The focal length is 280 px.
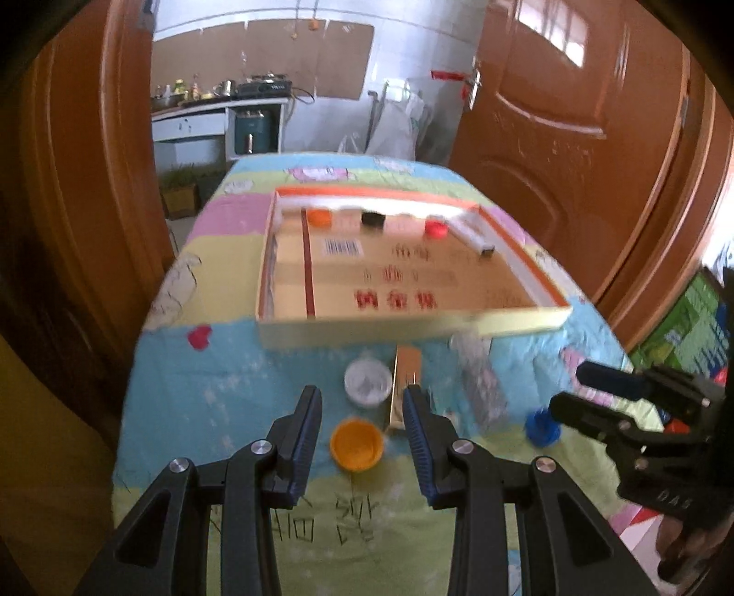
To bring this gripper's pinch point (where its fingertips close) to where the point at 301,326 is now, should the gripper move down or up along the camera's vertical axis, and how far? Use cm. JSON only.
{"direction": "up", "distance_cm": 3.1}

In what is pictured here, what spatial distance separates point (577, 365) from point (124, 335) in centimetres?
41.6

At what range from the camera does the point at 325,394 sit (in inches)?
6.89

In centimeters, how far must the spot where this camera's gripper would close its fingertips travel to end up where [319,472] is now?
5.6

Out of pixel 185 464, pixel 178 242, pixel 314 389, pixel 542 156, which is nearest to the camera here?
pixel 185 464

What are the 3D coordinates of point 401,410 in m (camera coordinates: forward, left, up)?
(0.160, -0.022, -0.053)

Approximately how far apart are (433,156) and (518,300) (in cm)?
154.4

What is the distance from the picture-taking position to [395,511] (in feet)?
0.427

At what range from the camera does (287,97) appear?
44.40 inches

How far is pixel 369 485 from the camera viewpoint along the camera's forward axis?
13.9 centimetres

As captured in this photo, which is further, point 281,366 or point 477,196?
point 477,196

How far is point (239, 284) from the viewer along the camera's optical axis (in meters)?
0.230

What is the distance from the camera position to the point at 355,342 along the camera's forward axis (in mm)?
200

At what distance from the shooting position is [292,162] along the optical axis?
50.2 cm

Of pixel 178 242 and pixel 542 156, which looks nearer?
pixel 542 156

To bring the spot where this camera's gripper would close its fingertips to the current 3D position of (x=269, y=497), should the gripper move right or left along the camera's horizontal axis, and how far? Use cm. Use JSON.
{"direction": "left", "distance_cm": 2.6}

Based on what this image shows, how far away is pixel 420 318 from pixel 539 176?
0.744 meters

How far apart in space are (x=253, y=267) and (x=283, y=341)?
0.339 feet

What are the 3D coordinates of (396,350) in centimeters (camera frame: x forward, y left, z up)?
(19.2, -2.2, -2.1)

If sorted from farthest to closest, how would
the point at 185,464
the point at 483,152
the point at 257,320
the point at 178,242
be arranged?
1. the point at 178,242
2. the point at 483,152
3. the point at 257,320
4. the point at 185,464

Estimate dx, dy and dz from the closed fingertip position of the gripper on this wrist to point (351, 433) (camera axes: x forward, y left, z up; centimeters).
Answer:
(2.0, 0.7, -2.9)

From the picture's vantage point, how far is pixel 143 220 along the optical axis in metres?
0.175

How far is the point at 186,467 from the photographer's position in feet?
0.205

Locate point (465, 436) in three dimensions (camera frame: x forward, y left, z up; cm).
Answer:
(16.3, -6.5, -7.5)

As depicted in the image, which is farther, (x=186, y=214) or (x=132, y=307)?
(x=186, y=214)

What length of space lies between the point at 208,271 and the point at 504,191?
2.905 feet

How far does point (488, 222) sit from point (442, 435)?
1.205ft
